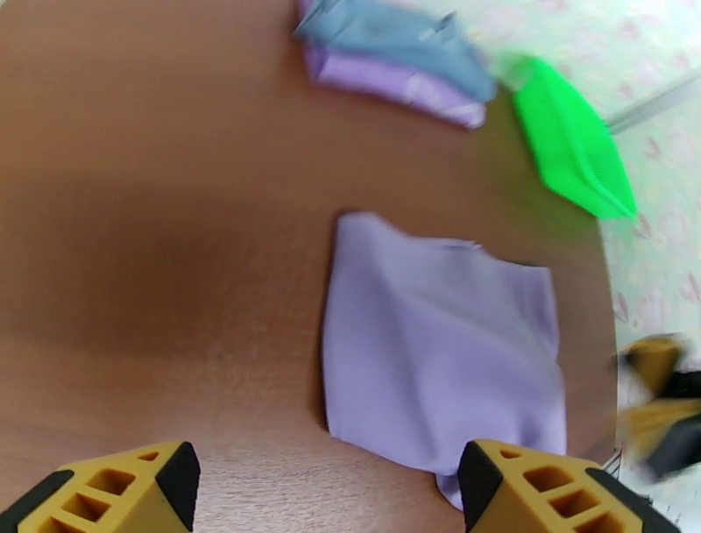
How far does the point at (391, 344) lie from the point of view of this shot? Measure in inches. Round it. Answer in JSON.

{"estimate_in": 11}

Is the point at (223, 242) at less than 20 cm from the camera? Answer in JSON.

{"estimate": false}

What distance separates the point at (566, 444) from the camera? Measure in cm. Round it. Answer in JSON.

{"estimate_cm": 40}

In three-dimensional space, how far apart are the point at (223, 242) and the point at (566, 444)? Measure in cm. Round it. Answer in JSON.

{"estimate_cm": 51}

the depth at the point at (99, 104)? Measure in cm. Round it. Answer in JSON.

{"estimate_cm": 22}

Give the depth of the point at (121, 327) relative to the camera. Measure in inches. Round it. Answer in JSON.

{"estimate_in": 8}

